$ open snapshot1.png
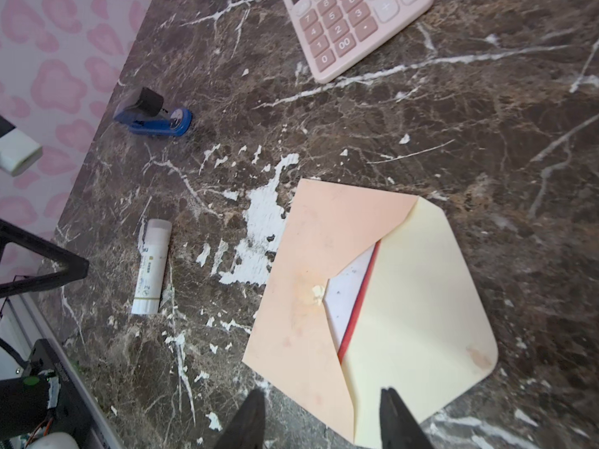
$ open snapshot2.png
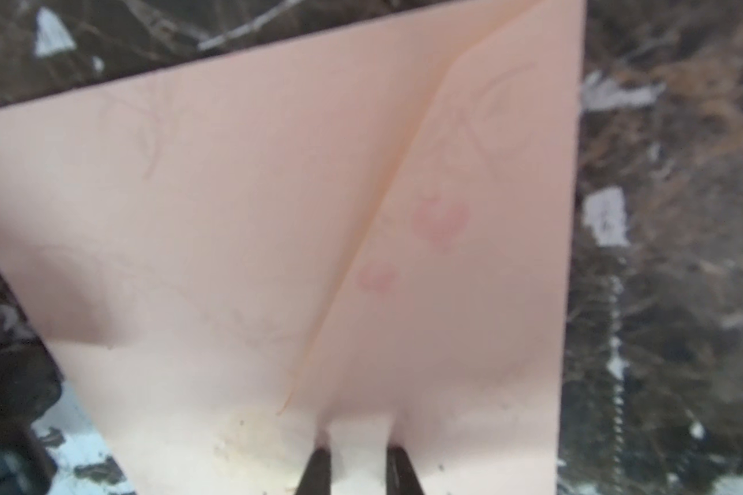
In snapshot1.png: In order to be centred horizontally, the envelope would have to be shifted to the left.
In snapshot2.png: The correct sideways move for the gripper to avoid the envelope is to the right.
